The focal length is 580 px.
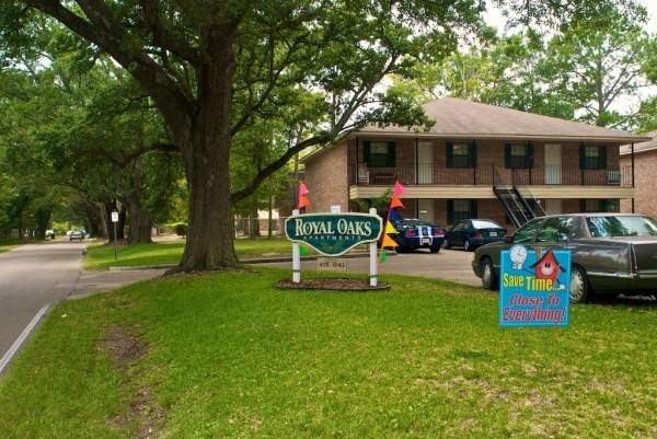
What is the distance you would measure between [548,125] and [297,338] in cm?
2866

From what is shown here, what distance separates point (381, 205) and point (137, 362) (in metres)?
20.5

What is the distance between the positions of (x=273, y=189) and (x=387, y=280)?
28.2 meters

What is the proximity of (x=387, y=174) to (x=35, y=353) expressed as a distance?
76.5ft

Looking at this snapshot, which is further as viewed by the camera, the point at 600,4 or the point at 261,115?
the point at 261,115

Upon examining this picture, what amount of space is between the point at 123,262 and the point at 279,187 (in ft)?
61.5

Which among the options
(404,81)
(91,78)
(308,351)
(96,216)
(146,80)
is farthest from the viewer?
(96,216)

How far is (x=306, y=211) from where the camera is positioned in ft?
128

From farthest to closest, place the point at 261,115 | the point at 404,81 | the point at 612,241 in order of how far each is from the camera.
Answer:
1. the point at 404,81
2. the point at 261,115
3. the point at 612,241

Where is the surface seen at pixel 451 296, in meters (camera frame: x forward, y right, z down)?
(9.86, 2.08, 1.29)

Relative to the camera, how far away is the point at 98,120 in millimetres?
17609

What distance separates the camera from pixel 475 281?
13500 millimetres

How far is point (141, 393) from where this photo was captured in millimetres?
6016

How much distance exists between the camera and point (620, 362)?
5.25 metres

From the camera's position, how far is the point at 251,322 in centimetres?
790

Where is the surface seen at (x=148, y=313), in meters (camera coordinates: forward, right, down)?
(10.09, -3.11, 1.63)

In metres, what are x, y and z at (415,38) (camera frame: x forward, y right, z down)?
(16.98, 2.53, -5.26)

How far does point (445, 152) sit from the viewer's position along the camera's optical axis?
3030cm

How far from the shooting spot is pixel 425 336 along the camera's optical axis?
6.45 m

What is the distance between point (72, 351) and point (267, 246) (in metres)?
19.4

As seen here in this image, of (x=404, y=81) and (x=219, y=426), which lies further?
(x=404, y=81)

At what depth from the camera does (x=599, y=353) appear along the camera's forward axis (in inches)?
219
